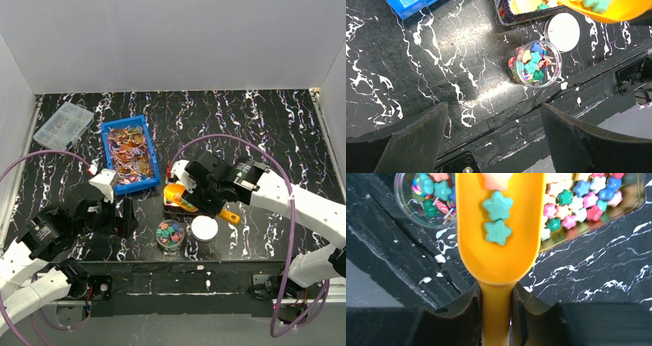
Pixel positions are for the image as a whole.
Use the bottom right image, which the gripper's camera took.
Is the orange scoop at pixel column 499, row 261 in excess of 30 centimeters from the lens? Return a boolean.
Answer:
false
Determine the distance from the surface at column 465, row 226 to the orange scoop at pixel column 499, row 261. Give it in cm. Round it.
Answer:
about 4 centimeters
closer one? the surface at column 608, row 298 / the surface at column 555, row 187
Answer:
the surface at column 555, row 187
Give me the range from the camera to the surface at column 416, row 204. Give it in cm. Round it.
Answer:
about 23 centimeters
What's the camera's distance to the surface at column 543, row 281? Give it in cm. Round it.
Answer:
about 33 centimeters
